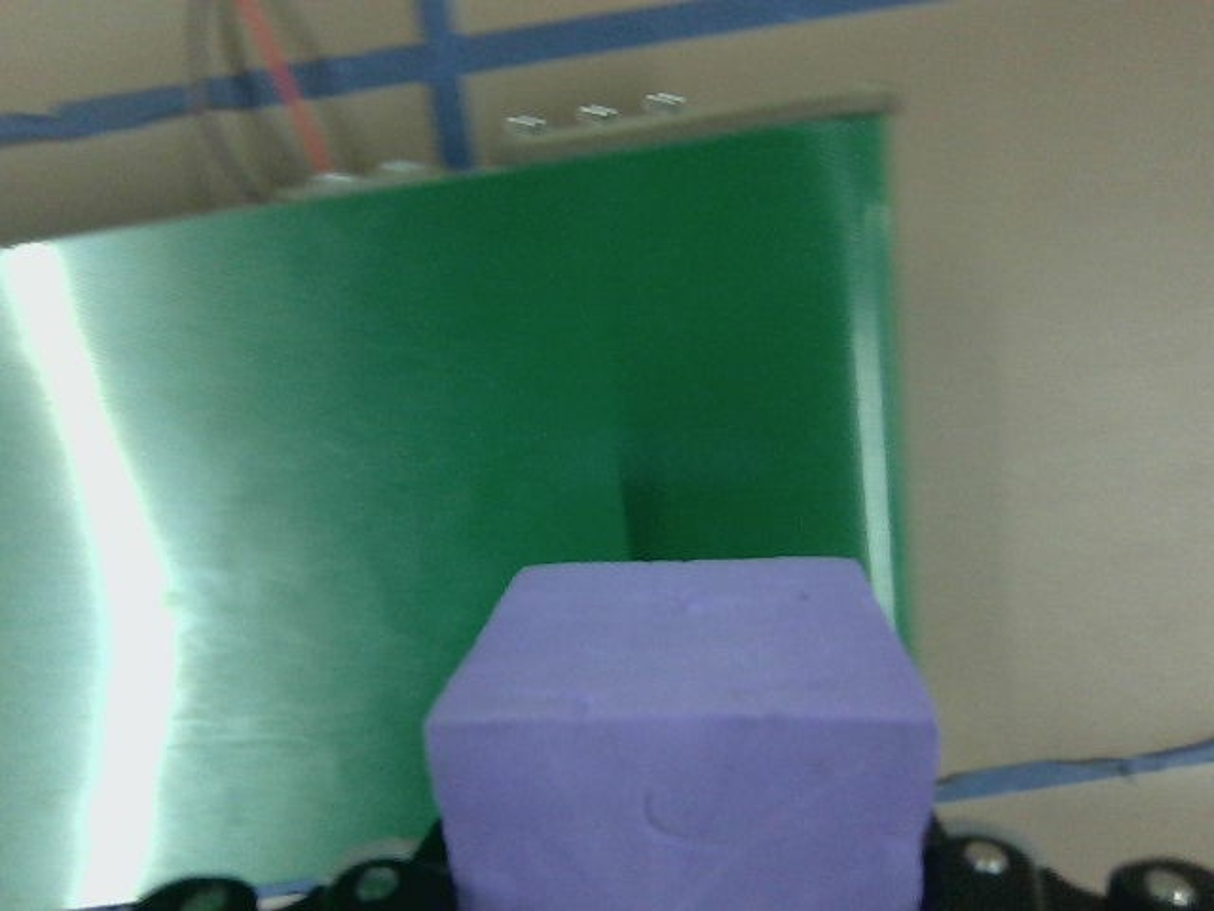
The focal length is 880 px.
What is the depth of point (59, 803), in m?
0.200
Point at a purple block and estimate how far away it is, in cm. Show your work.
Position in the image: (683, 743)
Endpoints: (425, 734), (938, 734)
Span in pixels = 938 - 425 = 513 px
Actual span ≈ 6.4 cm
Distance = focal length · actual span / span in pixels = 880 · 6.4 / 513 = 11.0 cm
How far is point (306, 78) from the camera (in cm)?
23.7
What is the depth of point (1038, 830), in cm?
28.5
